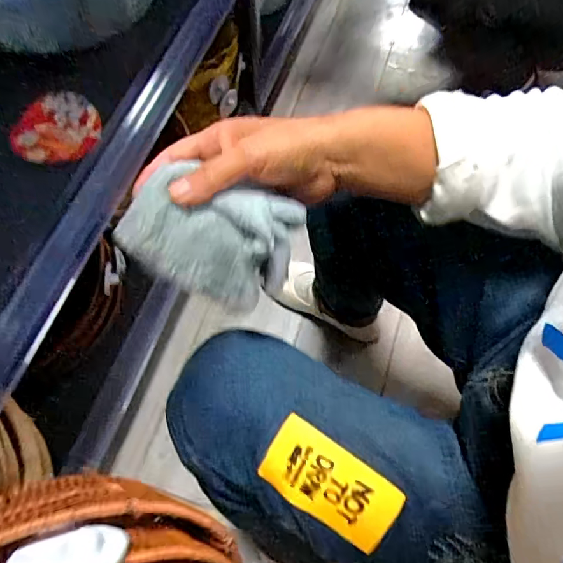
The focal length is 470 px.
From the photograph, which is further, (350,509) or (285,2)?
(285,2)

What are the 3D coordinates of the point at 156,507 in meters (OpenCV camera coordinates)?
(-0.070, 0.127, 0.265)

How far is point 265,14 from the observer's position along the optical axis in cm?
100.3

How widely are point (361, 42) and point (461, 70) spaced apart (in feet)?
1.01

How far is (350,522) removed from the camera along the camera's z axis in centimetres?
32.1

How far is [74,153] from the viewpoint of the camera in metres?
0.52

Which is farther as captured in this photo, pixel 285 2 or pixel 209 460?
pixel 285 2

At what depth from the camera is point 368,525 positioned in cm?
32.0

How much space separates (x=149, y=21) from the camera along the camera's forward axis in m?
0.63

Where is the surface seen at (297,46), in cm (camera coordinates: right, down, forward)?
(4.1, -59.8, 120.6)

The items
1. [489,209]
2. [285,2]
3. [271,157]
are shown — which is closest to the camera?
[271,157]

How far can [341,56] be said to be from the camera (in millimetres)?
1283

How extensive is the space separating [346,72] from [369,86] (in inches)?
3.13

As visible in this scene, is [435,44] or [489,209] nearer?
[489,209]

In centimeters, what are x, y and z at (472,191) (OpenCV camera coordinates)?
(13.7, -6.4, 33.8)

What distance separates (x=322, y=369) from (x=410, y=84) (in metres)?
0.99

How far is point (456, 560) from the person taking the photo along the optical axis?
0.30m

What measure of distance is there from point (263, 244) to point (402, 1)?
1.34 meters

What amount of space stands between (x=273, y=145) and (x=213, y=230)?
0.221 ft

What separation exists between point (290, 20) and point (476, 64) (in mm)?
459

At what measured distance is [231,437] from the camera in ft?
1.20

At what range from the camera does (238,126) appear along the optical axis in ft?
1.03

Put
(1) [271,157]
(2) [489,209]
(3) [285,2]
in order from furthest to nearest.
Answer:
(3) [285,2], (2) [489,209], (1) [271,157]
